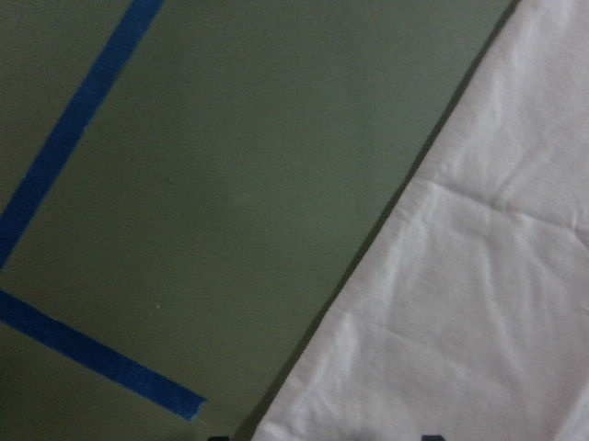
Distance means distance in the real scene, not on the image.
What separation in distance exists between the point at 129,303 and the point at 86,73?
3.42 inches

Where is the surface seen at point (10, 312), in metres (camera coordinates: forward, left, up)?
(0.155, 0.103, -0.033)

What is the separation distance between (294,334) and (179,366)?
0.044 meters

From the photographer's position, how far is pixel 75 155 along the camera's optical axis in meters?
0.157

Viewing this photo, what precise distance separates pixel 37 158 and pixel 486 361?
0.614 feet

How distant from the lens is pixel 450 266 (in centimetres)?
16.7

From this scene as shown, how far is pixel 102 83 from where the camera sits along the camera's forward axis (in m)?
0.158

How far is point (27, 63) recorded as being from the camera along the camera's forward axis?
156 millimetres

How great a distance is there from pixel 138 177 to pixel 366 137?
0.288 feet

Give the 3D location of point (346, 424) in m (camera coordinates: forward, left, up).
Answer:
(0.163, -0.020, -0.077)

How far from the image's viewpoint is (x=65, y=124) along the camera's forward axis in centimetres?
15.7

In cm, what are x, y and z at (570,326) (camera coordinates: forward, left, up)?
(17.1, -11.0, -4.2)

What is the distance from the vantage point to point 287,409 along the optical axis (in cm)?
16.1

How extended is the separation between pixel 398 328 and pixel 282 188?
0.070 m

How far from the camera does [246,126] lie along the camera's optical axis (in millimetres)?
162

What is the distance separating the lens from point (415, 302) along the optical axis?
0.544 feet

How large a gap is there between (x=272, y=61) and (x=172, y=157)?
0.053m

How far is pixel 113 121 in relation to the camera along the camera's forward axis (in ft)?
0.520
